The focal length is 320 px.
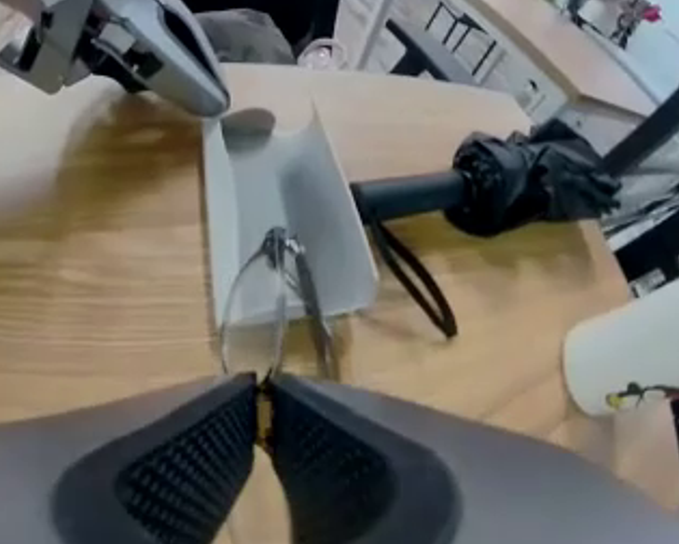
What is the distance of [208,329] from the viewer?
0.183 meters

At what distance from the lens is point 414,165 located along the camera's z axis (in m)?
0.300

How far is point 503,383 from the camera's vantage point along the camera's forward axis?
24.5cm

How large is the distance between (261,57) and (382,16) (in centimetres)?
104.8

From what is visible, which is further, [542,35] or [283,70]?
[542,35]

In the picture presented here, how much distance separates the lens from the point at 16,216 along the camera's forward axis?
0.498 feet

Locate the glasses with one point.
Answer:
[261,286]

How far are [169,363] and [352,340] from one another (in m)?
0.113

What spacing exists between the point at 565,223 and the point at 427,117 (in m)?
0.208

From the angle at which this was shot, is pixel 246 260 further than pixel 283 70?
No

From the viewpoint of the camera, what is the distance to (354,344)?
0.701ft

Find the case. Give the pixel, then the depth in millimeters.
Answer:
(320, 208), 225 millimeters

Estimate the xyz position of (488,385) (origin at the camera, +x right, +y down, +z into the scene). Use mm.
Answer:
(111, 85, 239)

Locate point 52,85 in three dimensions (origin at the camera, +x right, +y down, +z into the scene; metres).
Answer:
(-0.203, -0.129, 0.149)

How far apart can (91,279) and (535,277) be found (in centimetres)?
36.8

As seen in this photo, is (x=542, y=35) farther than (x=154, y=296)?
Yes

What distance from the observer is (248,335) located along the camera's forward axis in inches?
7.44

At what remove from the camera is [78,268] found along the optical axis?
16.2 centimetres

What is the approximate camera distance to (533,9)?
991 mm
